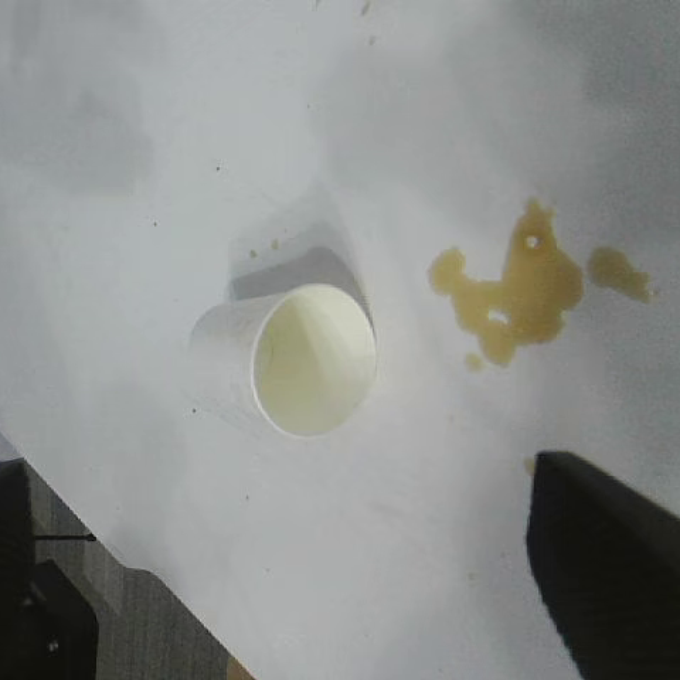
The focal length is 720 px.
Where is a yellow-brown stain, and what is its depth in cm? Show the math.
Pixel: (512, 312)
Edges: (458, 319), (566, 255)
Apparent size = √((566 − 458)² + (319 − 255)²) = 126 px
Physical size ≈ 5.3 cm
Distance from the camera = focal length × physical size ÷ apparent size = 720 × 5.3 ÷ 126 = 30.3 cm
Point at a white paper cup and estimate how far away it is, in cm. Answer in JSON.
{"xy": [285, 360], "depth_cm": 40.2}
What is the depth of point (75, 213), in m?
0.572
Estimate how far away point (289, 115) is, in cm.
37.8
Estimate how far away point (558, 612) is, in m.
0.112
